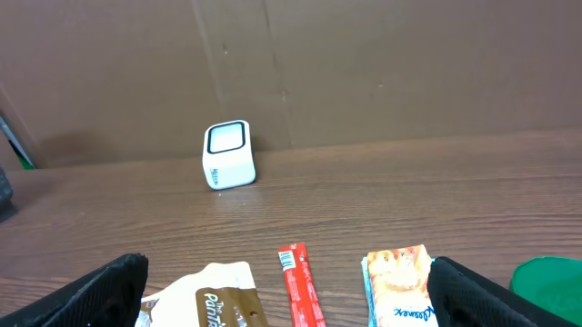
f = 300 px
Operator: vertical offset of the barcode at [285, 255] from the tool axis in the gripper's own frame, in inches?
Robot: The up/down move of the end effector in its own frame that lines it up with the barcode at [285, 255] is 6.7 inches down.
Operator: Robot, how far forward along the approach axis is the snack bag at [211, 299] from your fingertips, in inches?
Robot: The axial distance from the jaws to the snack bag at [211, 299] is 5.2 inches.
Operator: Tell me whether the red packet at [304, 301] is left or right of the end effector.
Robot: Relative to the gripper, the red packet at [304, 301] is on the right.
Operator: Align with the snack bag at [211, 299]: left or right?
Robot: With the gripper as reference, the snack bag at [211, 299] sits to the left.
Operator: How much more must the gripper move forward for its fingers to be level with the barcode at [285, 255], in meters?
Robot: The gripper's remaining advance to be level with the barcode at [285, 255] is 0.194 meters.
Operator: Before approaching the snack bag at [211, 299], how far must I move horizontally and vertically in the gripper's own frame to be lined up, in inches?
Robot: The sideways and vertical offset from the gripper's axis to the snack bag at [211, 299] is 3.0 inches left and 6.6 inches down.
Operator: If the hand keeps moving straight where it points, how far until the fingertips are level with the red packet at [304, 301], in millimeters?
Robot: Looking down the gripper's axis, the fingertips are behind the red packet at [304, 301] by 131 millimeters.
